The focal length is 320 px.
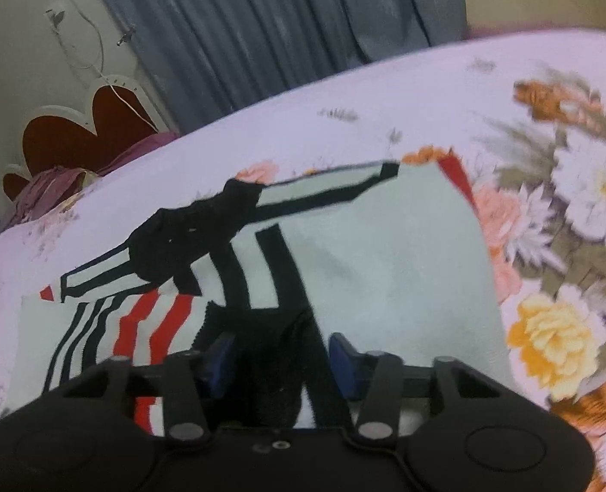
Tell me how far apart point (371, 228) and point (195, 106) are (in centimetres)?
150.0

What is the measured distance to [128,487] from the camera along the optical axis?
0.034 meters

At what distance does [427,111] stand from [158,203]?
0.338 meters

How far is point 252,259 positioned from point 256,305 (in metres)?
0.039

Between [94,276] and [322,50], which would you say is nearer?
[94,276]

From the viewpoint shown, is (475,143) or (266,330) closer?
(266,330)

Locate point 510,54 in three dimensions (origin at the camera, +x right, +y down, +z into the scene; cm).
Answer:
(32.8, -30.5, 35.0)

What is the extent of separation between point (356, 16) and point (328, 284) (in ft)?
4.548

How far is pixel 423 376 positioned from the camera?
0.086 meters

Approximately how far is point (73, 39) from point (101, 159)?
2.477 ft

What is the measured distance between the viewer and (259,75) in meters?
1.338

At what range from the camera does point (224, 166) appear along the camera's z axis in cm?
36.8

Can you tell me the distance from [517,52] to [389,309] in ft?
1.619

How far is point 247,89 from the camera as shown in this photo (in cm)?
137.7

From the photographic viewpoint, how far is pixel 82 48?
111.3 cm

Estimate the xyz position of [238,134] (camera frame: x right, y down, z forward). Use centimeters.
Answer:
(-8.9, -15.8, 42.0)

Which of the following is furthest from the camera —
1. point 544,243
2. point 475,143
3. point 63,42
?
point 63,42

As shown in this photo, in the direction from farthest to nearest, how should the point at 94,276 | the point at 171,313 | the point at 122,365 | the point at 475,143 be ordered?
1. the point at 94,276
2. the point at 475,143
3. the point at 171,313
4. the point at 122,365

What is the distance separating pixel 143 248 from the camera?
30.9 cm

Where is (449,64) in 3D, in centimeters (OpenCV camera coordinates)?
(21.6, -26.7, 37.3)

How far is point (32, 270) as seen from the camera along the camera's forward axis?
40.6cm

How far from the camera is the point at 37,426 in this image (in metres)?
0.040

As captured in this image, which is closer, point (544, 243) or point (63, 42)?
point (544, 243)
